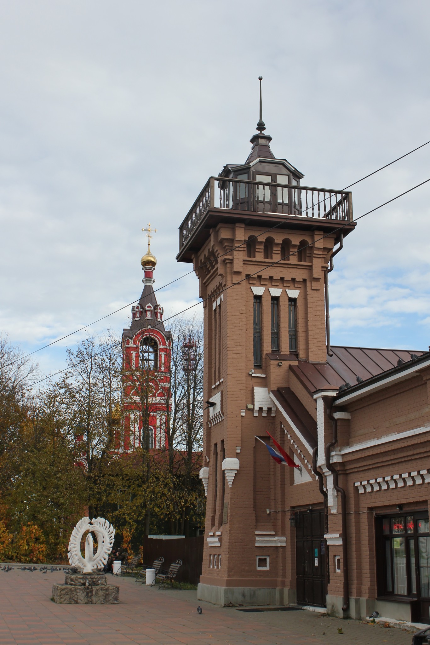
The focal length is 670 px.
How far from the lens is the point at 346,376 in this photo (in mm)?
19328

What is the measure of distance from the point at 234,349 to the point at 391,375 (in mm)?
7062

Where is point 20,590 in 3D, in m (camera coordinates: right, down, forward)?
(-5.57, 7.72, 19.17)

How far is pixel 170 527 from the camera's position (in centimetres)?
3862

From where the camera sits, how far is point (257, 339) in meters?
20.0

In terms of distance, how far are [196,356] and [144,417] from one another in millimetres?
5032

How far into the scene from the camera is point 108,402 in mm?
36344

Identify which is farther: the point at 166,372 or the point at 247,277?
the point at 166,372

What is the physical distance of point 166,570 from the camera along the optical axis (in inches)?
1051

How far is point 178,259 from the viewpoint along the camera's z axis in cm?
2300

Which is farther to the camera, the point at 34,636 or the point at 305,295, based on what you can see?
the point at 305,295

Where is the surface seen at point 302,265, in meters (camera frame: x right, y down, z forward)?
(2.67, -1.72, 20.34)

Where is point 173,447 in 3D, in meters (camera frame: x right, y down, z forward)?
(-2.39, 7.24, 38.59)

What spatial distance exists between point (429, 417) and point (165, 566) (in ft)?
60.6

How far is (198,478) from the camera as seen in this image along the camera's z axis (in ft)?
123

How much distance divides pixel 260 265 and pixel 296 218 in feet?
5.77

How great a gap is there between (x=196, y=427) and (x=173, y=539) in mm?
12554

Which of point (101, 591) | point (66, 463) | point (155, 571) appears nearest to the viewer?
point (101, 591)

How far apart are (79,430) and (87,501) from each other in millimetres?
3785

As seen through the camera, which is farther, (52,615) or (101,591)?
(101,591)

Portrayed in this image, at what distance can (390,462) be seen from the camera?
13.1 m

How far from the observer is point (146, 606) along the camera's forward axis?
16594mm

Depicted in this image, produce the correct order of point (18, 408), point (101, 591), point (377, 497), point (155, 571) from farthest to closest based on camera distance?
point (18, 408), point (155, 571), point (101, 591), point (377, 497)
